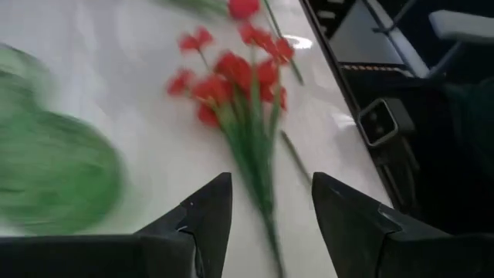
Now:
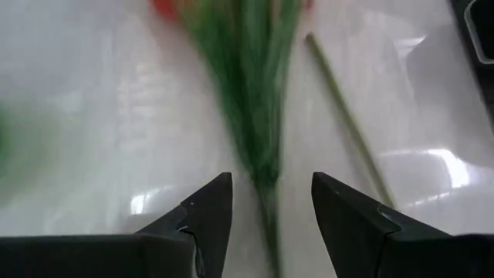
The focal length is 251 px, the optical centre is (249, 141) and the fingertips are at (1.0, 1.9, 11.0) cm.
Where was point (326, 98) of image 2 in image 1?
[295, 166]
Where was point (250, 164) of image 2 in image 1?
[259, 202]
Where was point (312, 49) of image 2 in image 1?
[284, 139]
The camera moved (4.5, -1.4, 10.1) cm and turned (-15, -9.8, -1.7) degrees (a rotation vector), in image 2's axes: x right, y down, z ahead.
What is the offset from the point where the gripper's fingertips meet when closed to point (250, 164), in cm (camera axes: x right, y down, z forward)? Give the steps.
Match in image 1: (259, 202)
Lens distortion: small
Corrected for the turn = (259, 202) rotated by (15, 9.8, 1.7) degrees = (301, 136)
Shift in x = 301 - 250 = 51 px
Pixels from centre = 301 - 249 = 52 px
Depth = (focal length · move right - pixels from centre · move ahead) / shift = (251 · 4.5 - 52 · 10.1) / 51 = (1129.5 - 525.2) / 51 = 604.3 / 51 = 11.8 cm
Right of the camera = (x - centre x) · depth / focal length = (250 - 249) · 11.8 / 251 = 0.0 cm
Down from the camera = (y - centre y) · depth / focal length = (164 - 141) · 11.8 / 251 = 1.1 cm
Offset = (right, down, depth) - fingertips = (0.0, 1.1, 11.8) - (1.0, 1.9, 11.0) = (-1.0, -0.8, 0.8) cm
Would closing now pinch that exact spot? maybe
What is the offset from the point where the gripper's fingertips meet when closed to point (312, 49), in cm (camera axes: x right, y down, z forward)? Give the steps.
Match in image 1: (284, 139)
Lens distortion: small
Corrected for the turn = (284, 139) rotated by (15, 9.8, 1.7) degrees = (333, 72)
Shift in y = 72 - 49 = 23 px
Pixels from centre = 72 - 141 = -69 px
Depth = (focal length · move down - pixels from centre · move ahead) / shift = (251 · (-1.4) - (-69) · 10.1) / 23 = (-351.4 - (-696.9)) / 23 = 345.5 / 23 = 15.0 cm
Right of the camera = (x - centre x) · depth / focal length = (312 - 249) · 15.0 / 251 = 3.8 cm
Down from the camera = (y - centre y) · depth / focal length = (49 - 141) · 15.0 / 251 = -5.5 cm
Offset = (right, down, depth) - fingertips = (3.8, -5.5, 15.0) - (1.0, 1.9, 11.0) = (2.8, -7.4, 4.0) cm
Would closing now pinch that exact spot? no
